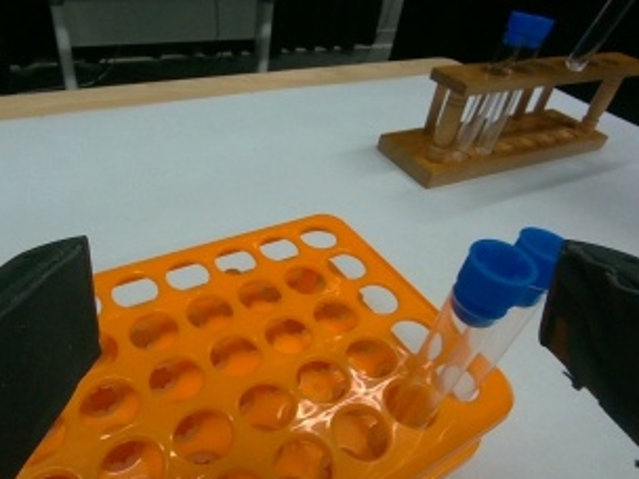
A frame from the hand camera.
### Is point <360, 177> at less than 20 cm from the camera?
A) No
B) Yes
A)

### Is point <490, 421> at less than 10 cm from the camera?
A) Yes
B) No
B)

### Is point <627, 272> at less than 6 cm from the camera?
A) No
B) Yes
A)

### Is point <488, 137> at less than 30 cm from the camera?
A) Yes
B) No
B)

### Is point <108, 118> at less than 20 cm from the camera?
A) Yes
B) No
B)

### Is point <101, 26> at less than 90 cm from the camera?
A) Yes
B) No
B)

